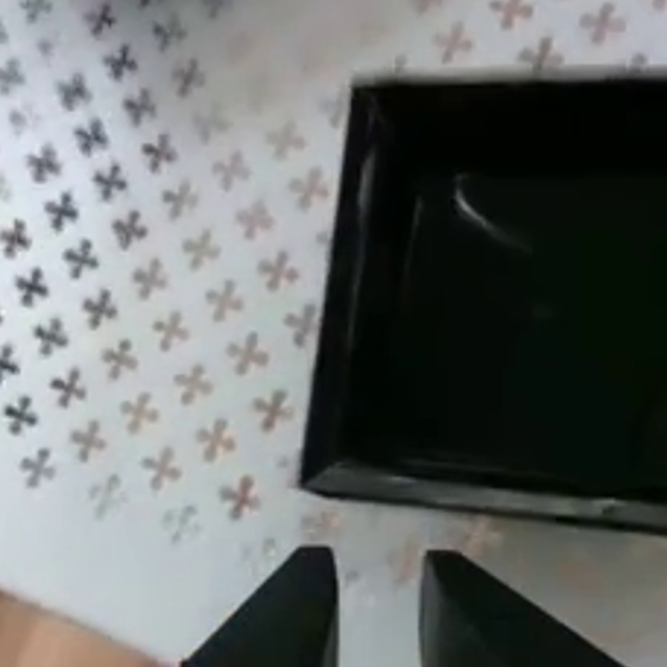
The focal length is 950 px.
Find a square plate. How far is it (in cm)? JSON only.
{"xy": [560, 302], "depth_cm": 14.3}
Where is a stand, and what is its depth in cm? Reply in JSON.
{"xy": [36, 282], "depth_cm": 18.4}
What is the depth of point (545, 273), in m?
0.14
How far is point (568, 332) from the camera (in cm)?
14.2
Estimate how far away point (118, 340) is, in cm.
17.7
